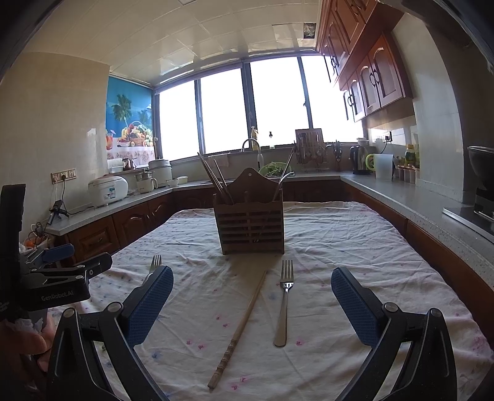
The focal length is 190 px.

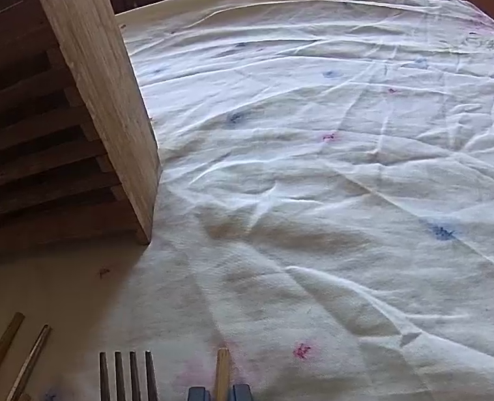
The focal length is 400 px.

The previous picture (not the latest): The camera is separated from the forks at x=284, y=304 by 0.252 metres.
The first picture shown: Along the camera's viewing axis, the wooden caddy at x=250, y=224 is 0.404 metres out.
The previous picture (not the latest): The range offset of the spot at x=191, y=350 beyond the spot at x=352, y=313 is 0.101 metres.
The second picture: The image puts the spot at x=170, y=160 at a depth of 0.220 metres.
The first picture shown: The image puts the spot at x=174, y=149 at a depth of 2.359 metres.
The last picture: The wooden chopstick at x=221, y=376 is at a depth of 0.123 metres.
